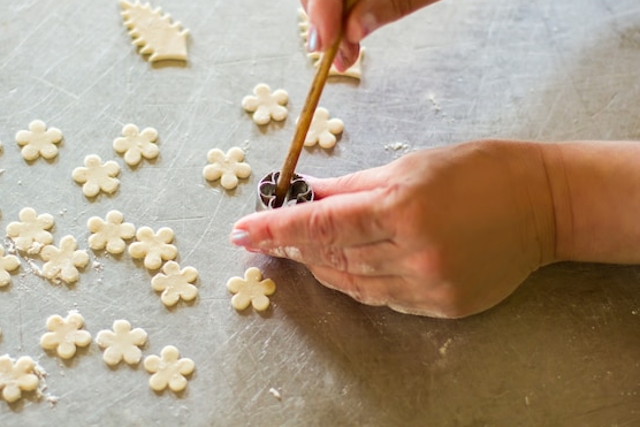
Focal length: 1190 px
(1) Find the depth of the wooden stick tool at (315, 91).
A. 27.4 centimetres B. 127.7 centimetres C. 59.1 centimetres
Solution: C. 59.1 centimetres
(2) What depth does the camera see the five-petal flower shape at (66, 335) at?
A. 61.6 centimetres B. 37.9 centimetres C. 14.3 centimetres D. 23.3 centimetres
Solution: A. 61.6 centimetres
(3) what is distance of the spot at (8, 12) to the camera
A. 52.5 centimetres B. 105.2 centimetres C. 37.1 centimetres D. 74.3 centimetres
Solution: D. 74.3 centimetres
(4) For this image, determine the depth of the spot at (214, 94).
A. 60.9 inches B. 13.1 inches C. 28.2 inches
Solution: C. 28.2 inches
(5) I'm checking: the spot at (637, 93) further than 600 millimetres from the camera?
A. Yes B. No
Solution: A. Yes
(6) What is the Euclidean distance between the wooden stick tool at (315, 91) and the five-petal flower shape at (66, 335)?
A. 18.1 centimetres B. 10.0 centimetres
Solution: A. 18.1 centimetres
